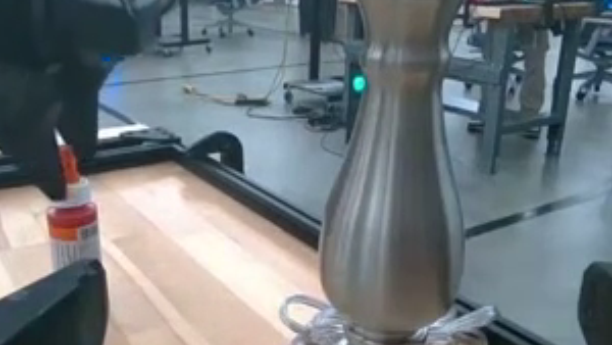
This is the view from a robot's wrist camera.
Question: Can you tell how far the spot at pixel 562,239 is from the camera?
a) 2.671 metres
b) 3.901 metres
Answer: a

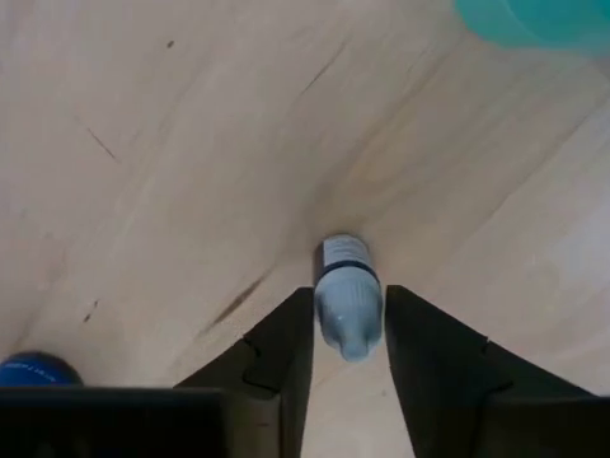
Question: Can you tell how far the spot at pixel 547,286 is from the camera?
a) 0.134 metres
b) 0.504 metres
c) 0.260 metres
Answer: a

